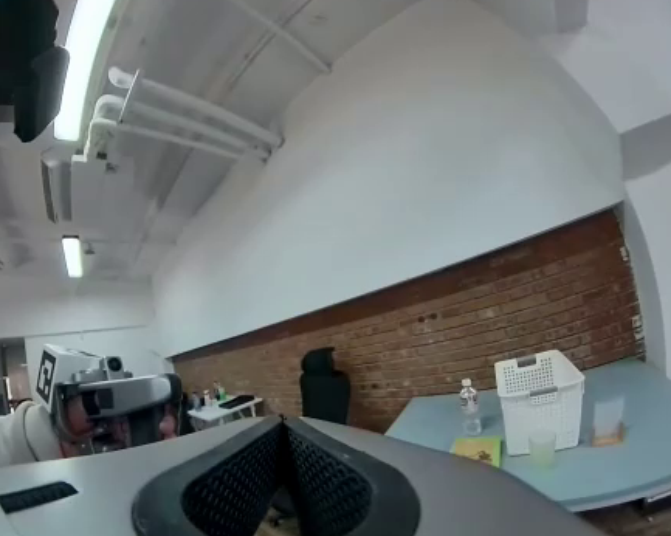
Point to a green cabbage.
Not in the image.
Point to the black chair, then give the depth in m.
(320,366), 1.4 m
